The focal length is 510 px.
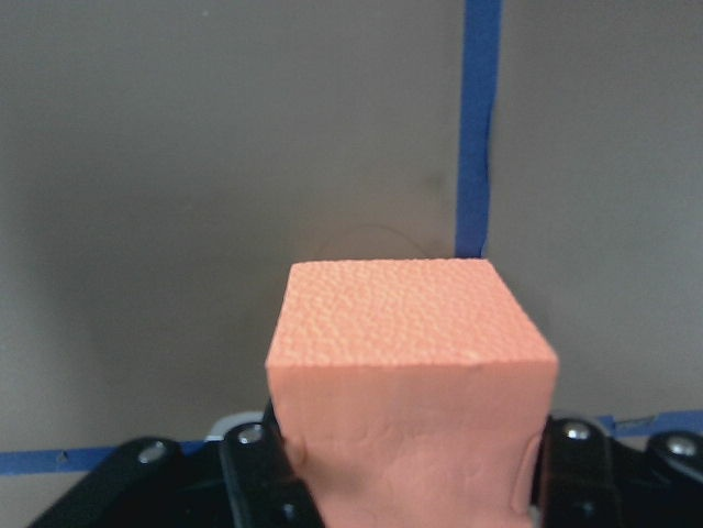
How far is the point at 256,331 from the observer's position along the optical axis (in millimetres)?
171

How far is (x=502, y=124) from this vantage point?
0.491 feet

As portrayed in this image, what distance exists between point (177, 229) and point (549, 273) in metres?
0.118

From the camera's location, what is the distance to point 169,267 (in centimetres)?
16.3

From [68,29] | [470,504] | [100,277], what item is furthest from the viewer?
[100,277]

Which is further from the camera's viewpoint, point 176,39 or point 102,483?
point 176,39

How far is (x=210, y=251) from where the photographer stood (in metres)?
0.161

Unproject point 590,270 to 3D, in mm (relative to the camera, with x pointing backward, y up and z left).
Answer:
(-165, -3, -74)

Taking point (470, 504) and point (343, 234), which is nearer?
point (470, 504)

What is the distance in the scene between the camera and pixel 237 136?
0.150 metres

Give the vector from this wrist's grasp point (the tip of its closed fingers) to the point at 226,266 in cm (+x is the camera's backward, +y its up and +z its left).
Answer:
(-0.4, 3.7, 5.4)

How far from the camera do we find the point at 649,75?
14.6 cm

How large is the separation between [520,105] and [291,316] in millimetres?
89

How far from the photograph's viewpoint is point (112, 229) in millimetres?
159

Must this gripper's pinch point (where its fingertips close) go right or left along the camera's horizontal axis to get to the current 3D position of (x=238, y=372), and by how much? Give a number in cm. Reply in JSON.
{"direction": "left", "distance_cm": 5.3}

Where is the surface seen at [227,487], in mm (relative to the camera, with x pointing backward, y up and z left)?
(-97, -43, 25)

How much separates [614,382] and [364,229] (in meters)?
0.104

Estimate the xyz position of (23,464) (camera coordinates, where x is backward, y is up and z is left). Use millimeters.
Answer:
(-187, -74, 123)

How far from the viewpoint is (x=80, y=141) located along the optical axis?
150 mm

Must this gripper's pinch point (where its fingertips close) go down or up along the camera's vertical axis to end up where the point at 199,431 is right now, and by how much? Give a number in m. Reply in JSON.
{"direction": "down", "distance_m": 0.022}

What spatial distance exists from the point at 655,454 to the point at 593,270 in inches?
3.01

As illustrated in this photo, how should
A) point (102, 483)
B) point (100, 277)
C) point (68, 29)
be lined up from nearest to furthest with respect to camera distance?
point (102, 483)
point (68, 29)
point (100, 277)

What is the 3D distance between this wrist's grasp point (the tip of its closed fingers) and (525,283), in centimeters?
5.3

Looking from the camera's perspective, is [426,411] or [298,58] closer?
[426,411]

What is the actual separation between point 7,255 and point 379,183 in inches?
4.69

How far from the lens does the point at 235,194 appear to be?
0.156m
